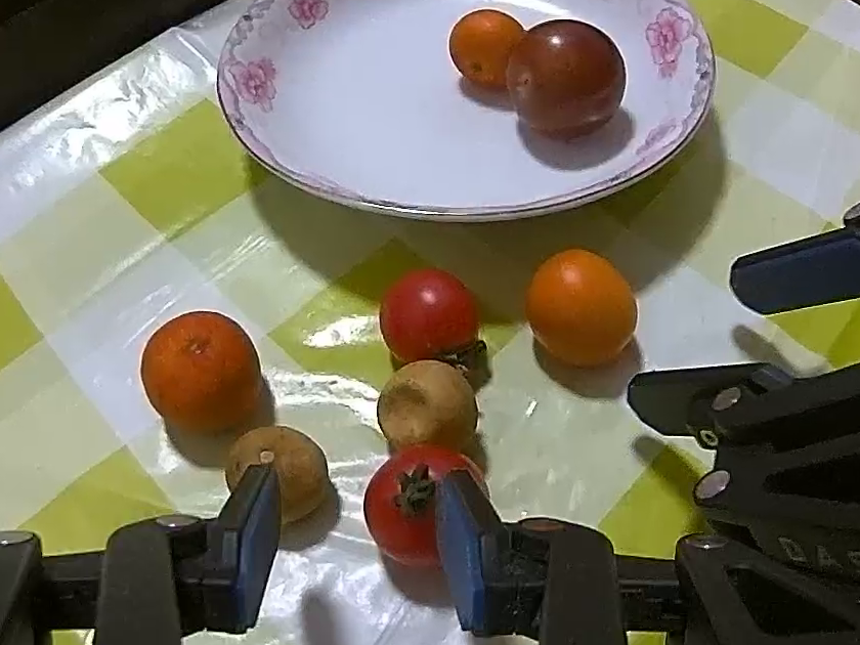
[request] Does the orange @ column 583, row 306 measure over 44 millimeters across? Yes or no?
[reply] No
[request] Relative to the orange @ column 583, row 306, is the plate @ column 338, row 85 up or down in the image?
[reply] Up
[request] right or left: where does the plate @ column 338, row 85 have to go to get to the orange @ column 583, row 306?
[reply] Right
